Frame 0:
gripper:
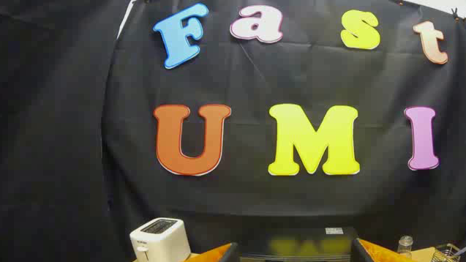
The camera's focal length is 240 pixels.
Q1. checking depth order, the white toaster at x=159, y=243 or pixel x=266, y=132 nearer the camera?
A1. The white toaster at x=159, y=243.

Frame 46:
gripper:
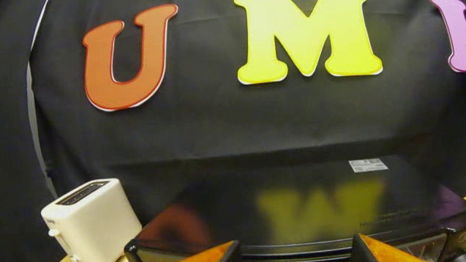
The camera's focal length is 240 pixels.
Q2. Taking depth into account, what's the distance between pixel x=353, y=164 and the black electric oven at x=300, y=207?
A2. 12.5 cm.

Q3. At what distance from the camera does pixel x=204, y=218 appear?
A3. 20.0 cm.

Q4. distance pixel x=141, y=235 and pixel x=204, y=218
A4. 6.4 cm.

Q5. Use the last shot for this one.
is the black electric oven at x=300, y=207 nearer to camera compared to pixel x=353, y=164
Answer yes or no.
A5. Yes.

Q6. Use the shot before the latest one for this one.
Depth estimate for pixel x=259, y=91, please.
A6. 85.0 cm.

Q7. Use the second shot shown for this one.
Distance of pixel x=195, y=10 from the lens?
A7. 50.2 cm.

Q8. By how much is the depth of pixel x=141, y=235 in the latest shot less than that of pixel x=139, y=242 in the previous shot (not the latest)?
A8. 36.6 cm.

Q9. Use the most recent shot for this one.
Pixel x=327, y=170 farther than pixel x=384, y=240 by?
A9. 15.3 cm.

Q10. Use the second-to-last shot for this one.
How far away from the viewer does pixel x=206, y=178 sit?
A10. 80.9 cm.

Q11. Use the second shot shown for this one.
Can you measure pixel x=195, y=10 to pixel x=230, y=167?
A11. 42.9 cm.

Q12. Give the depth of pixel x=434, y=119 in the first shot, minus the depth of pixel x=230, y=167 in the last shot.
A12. 16.7 cm.

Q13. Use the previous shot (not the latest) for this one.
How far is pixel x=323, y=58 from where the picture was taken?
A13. 80.8 cm.

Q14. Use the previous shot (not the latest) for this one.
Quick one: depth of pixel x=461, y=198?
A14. 56.9 cm.

